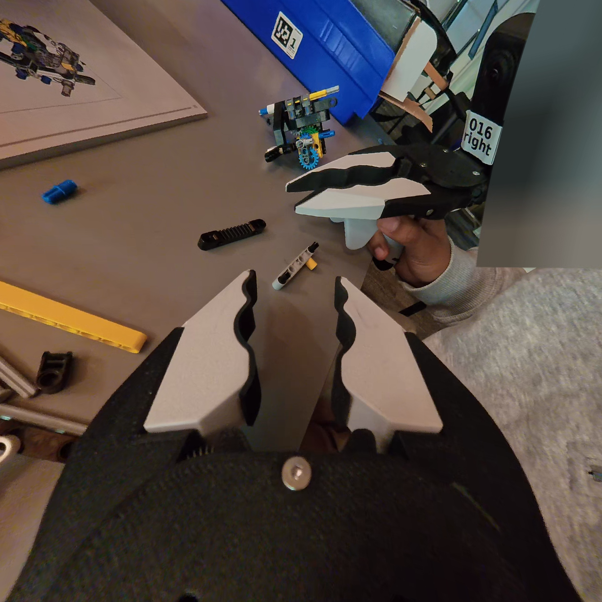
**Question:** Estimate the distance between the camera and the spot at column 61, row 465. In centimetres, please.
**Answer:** 9.0 centimeters

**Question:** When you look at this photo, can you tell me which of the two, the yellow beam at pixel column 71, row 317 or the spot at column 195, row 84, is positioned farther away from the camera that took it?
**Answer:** the spot at column 195, row 84

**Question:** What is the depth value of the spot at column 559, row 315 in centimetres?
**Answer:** 18.0 centimeters

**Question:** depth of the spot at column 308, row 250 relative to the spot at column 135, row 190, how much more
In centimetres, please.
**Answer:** 5.4 centimeters

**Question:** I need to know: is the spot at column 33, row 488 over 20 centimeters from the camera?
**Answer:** no

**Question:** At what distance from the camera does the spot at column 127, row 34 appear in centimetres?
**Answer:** 21.3 centimeters

